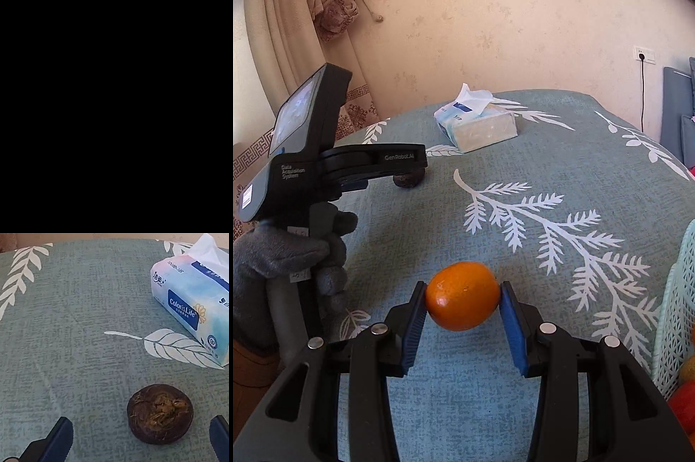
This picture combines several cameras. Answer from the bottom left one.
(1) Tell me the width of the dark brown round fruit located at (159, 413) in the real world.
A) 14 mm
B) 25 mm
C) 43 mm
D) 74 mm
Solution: C
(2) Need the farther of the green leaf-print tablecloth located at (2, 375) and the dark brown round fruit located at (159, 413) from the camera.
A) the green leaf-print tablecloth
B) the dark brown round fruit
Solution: A
